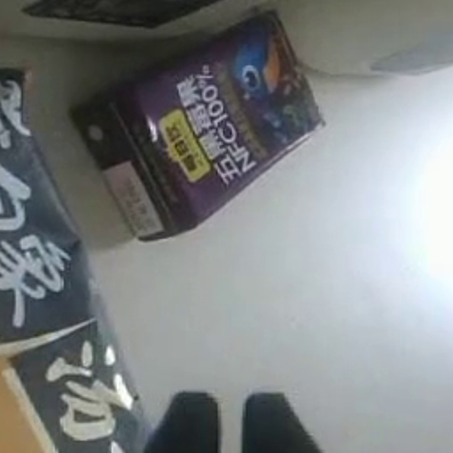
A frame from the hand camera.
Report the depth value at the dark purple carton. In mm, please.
286 millimetres.
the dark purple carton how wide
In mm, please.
49 millimetres.
